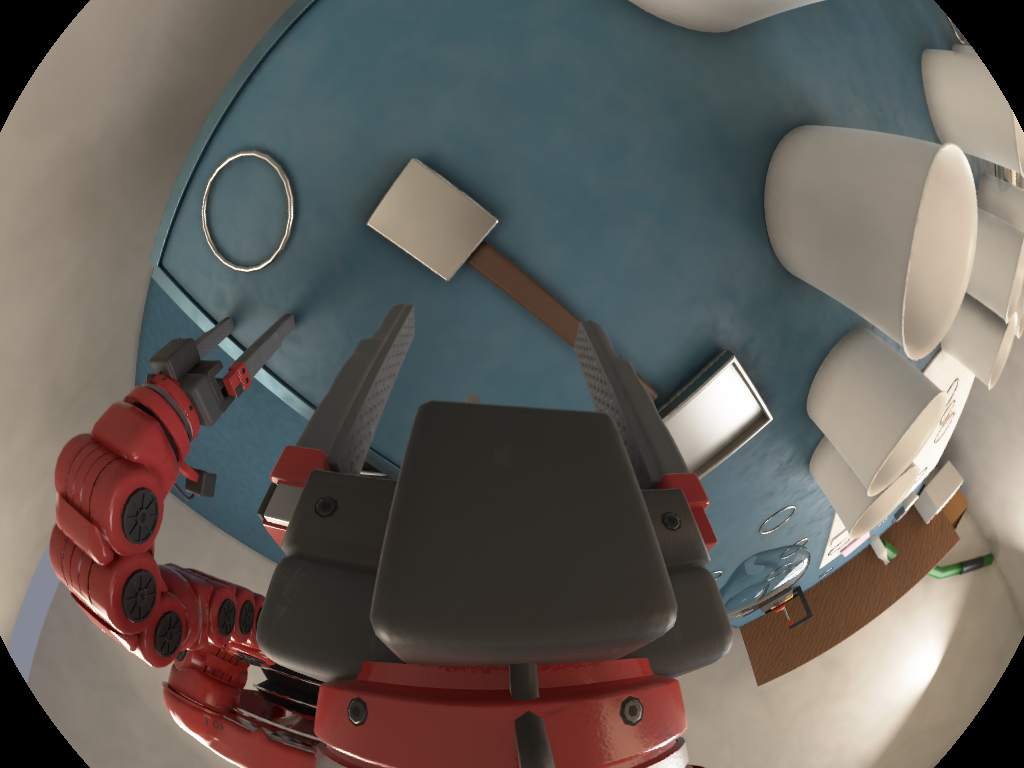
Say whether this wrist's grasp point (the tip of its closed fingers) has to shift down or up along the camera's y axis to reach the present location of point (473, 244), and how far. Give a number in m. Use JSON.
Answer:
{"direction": "up", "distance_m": 0.086}

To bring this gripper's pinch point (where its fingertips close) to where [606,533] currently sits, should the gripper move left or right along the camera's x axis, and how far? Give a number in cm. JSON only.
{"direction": "right", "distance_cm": 1.8}

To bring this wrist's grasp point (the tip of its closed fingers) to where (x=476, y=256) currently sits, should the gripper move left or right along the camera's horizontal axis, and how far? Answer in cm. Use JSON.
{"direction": "left", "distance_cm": 2.2}

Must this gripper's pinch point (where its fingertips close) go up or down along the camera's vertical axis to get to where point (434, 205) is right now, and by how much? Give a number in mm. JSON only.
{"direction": "up", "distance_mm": 114}

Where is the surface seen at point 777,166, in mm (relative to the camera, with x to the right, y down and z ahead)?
(260, -213, 217)

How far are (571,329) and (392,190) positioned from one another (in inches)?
7.97

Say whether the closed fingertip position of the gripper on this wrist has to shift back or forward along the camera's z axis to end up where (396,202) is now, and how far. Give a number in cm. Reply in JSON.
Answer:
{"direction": "forward", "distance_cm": 7.3}

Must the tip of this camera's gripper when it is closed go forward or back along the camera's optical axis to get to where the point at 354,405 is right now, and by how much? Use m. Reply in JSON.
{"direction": "back", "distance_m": 0.072}

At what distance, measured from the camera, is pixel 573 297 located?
0.312 m

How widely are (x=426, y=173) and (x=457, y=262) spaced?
0.080m

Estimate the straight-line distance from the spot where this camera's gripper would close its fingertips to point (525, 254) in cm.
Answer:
15.0

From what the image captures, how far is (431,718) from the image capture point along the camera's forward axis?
0.076 feet

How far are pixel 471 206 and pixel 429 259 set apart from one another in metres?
0.057

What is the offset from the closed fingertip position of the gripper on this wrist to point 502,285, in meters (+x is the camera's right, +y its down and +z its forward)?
(-0.001, -0.058, 0.126)

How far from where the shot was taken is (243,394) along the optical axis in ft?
4.190

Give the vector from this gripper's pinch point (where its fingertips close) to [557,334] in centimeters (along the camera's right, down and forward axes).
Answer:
(5.1, -1.9, 15.8)

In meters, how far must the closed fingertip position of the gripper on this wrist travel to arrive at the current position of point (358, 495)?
0.121

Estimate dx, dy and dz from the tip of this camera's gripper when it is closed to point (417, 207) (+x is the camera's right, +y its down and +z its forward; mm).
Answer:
(-68, -113, 78)

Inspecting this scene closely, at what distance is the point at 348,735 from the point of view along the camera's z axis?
22 millimetres

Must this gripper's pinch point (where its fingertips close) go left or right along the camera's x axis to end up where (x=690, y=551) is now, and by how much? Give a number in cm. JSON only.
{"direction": "right", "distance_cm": 4.2}
